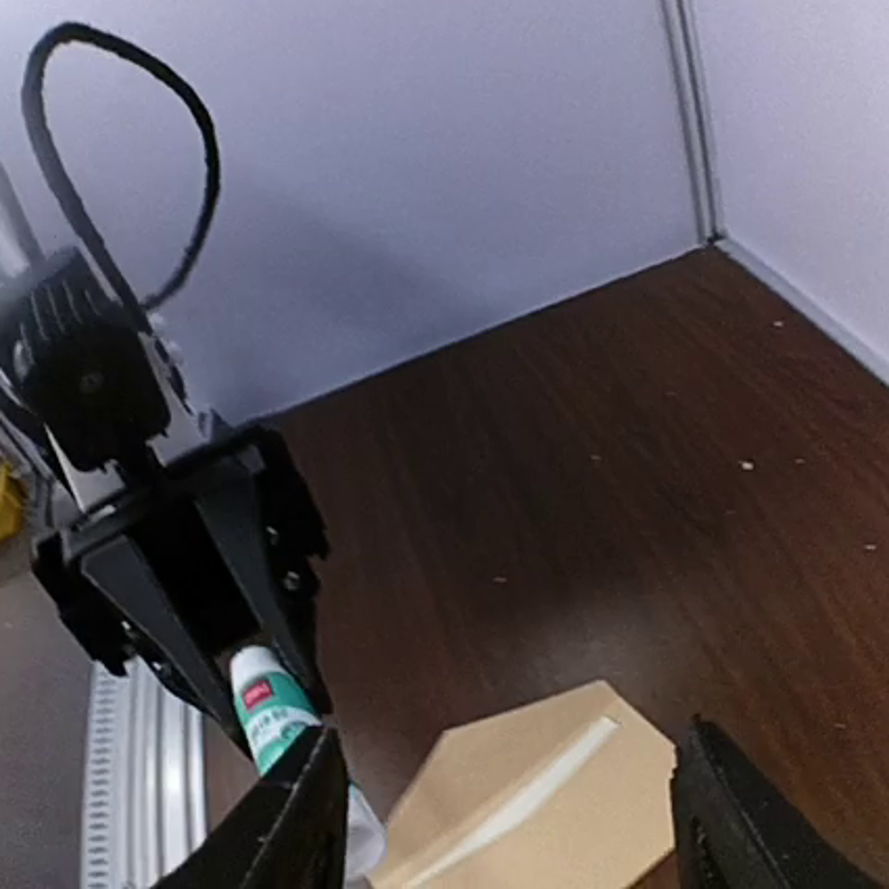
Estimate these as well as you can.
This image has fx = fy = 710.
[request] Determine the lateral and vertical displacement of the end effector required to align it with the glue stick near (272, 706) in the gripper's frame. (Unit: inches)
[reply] left by 2.2in / down by 1.7in
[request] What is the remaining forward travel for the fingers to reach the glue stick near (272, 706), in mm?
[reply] 43mm
